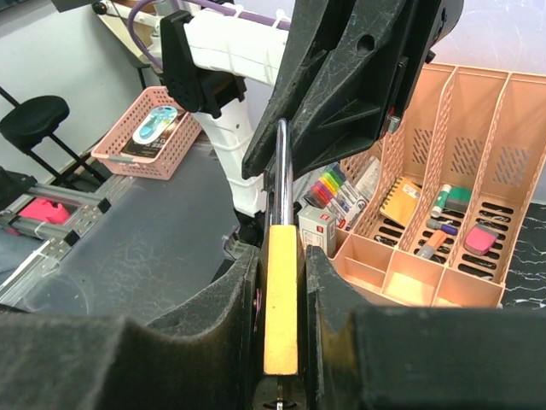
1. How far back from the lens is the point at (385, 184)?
0.704 metres
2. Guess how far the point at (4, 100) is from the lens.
1.932 metres
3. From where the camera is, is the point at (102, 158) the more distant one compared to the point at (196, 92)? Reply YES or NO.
YES
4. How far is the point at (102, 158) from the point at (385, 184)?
0.717 metres
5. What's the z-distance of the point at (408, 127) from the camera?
0.696 metres
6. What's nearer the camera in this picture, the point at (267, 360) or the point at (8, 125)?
The point at (267, 360)
